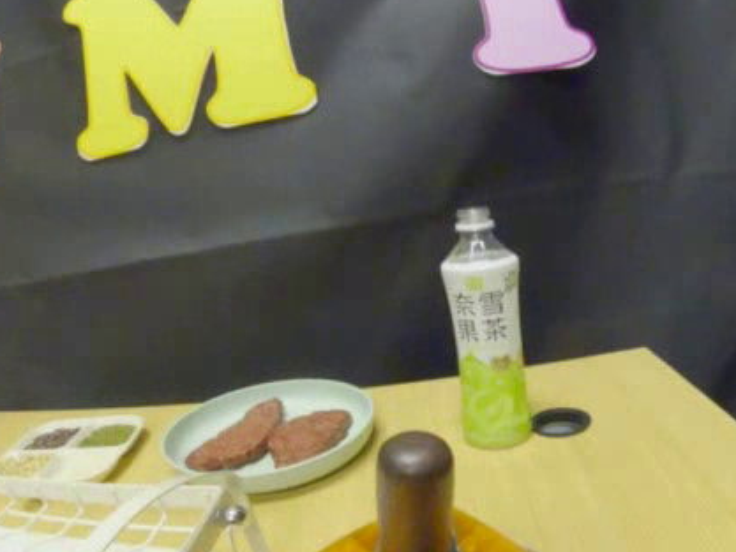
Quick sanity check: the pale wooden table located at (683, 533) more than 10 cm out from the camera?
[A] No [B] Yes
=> B
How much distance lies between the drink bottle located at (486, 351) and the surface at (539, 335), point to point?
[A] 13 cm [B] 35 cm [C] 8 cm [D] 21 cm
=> B
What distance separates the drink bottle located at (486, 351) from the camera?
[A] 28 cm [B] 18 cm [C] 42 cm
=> C
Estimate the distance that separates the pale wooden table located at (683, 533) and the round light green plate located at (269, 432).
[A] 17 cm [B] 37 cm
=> B
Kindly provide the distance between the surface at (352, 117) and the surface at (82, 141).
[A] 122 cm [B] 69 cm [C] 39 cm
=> C
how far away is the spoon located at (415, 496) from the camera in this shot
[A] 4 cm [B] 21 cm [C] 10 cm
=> C
